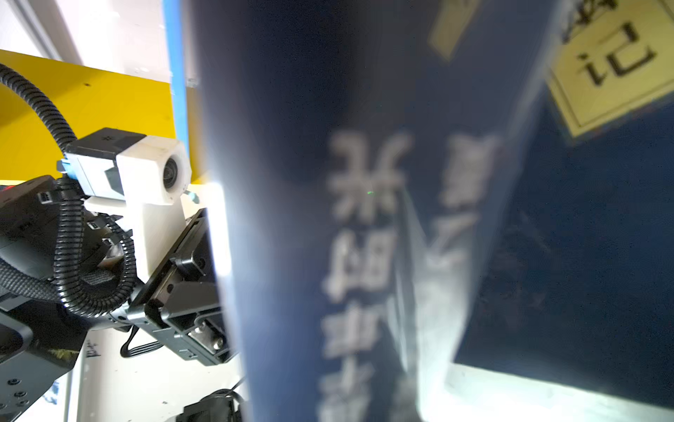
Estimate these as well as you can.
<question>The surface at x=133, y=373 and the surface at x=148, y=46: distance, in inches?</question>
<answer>Looks like 30.2 inches.</answer>
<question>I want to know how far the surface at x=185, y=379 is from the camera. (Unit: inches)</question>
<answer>24.3 inches.</answer>
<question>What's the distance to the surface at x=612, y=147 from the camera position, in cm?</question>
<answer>Maybe 7.4 centimeters.</answer>
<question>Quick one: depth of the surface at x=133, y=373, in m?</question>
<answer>Approximately 0.576 meters.</answer>
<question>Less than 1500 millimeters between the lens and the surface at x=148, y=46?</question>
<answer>yep</answer>
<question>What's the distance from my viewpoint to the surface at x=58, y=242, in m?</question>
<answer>The surface at x=58, y=242 sits about 0.154 meters away.</answer>
